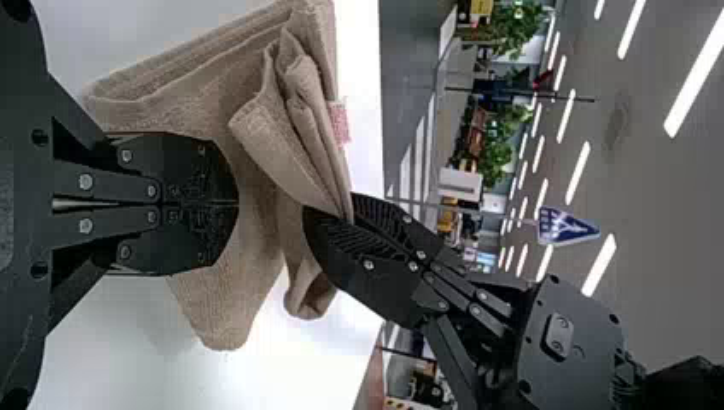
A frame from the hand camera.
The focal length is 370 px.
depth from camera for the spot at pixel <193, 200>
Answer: 0.15 metres.
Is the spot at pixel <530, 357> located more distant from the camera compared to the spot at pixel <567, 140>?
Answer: No.
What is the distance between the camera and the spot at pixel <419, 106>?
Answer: 5.14 metres.
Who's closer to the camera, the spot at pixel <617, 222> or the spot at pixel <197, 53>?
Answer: The spot at pixel <197, 53>.
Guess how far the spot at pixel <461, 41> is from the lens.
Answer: 8.23 metres.
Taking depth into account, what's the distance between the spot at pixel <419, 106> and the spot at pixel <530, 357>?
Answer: 5.22 metres.
